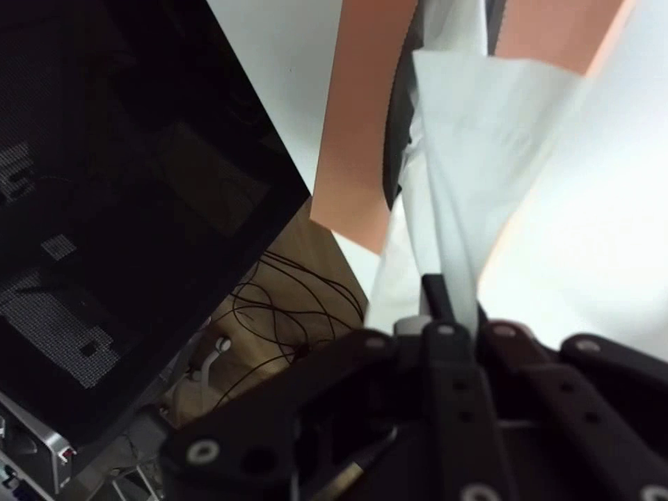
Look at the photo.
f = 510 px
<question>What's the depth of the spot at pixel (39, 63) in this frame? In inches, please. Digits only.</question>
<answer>21.7</answer>
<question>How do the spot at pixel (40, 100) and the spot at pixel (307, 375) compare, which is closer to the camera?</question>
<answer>spot at pixel (307, 375)</answer>
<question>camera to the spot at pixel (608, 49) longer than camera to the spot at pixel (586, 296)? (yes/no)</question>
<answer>No</answer>
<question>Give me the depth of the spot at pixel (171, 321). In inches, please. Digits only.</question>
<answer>22.2</answer>
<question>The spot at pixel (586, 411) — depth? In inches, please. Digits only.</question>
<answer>3.5</answer>
